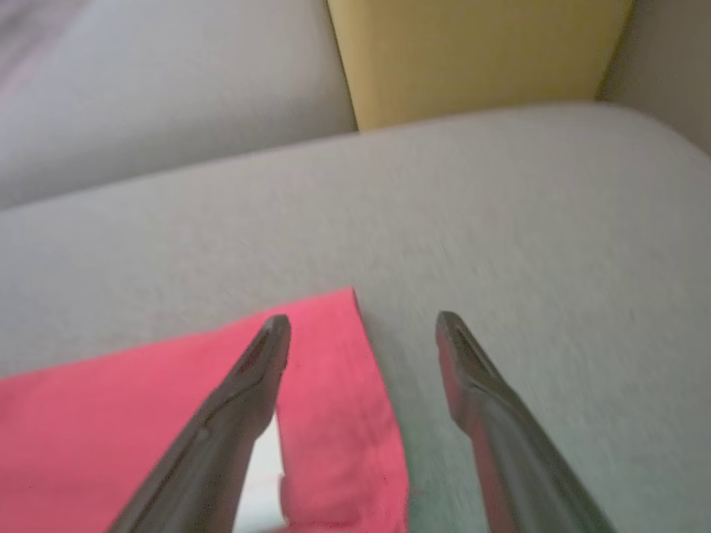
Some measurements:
the surface at (104,267) camera distance: 0.274 metres.
depth of the surface at (566,403): 0.179 metres.
the surface at (266,463) distance to camera: 0.145 metres.
how much farther the surface at (328,76) is than the surface at (435,216): 0.261 metres.
closer to viewer the surface at (246,286) vs the surface at (232,423): The surface at (232,423).
line length the surface at (246,286) to the surface at (266,463): 0.124 metres.
